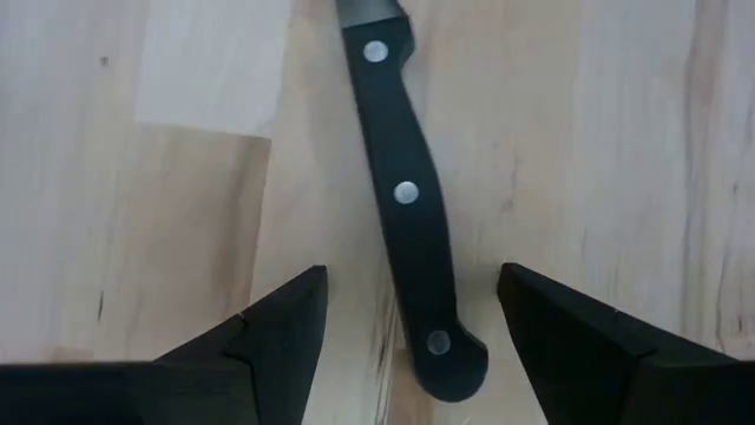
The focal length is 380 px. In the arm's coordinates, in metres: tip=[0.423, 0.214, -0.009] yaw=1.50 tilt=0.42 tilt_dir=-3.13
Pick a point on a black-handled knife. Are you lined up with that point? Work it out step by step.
Black-handled knife: at (450, 353)
Spot straight below the gripper: (422, 278)
Gap right in the picture ≈ 0.006 m
Gap up in the picture ≈ -0.018 m
Picture right, in the arm's axes = (cos(yaw), sin(yaw)) = (cos(1.50), sin(1.50)) = (0.071, 0.997)
Picture up, in the arm's axes = (-sin(yaw), cos(yaw)) = (-0.997, 0.071)
Move = gap right × picture right + gap up × picture up = 0.006 × (0.071, 0.997) + (-0.018) × (-0.997, 0.071) = (0.018, 0.005) m
New position = tip + move = (0.423, 0.214) + (0.018, 0.005) = (0.441, 0.219) m
Distance to move = √(0.018² + 0.005²) = 0.019 m
Lined up (within 0.02 m)? 0.019 < 0.02, so yes
